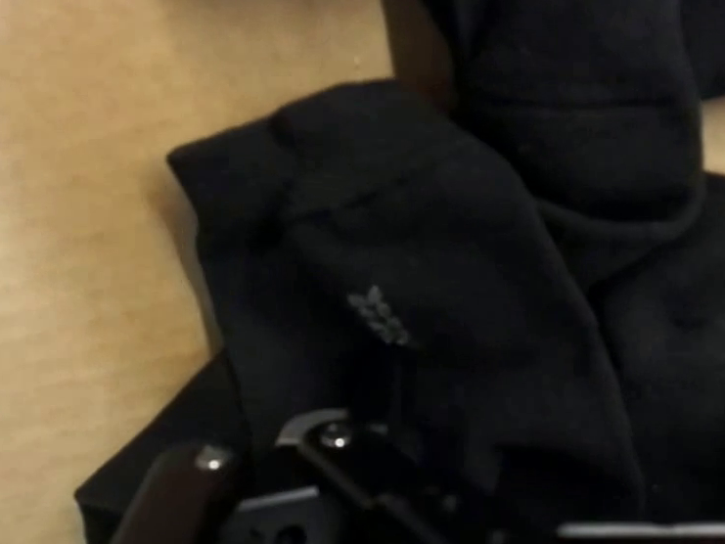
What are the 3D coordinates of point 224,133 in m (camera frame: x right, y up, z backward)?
(-0.028, 0.028, -0.154)

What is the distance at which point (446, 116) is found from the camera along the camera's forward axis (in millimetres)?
148

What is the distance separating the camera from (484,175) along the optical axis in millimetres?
135

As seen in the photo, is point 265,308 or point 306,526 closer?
point 306,526

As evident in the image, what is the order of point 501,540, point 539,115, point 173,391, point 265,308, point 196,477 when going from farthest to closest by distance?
point 173,391 > point 265,308 > point 539,115 > point 196,477 > point 501,540

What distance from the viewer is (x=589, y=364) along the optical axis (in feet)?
0.433

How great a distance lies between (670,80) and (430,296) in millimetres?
60

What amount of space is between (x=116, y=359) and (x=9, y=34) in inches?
2.98

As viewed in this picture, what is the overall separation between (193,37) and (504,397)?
100 mm

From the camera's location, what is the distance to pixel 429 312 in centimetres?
14.0

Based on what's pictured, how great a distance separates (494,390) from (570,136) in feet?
0.165

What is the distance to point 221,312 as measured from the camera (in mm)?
162

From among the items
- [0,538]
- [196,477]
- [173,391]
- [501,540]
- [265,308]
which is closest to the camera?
[501,540]

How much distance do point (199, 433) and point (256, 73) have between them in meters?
0.080

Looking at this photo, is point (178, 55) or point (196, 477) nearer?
point (196, 477)

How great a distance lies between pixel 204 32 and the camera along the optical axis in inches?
6.30

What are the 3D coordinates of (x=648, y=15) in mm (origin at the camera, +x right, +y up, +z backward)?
(52, 47, -128)

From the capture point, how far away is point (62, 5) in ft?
0.539

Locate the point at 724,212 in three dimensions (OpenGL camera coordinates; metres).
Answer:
(0.070, 0.012, -0.133)

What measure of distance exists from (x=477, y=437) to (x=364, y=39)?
8.6 cm

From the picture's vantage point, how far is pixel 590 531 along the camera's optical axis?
0.094m

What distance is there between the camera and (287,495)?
0.112 metres

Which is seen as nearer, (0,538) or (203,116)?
(203,116)
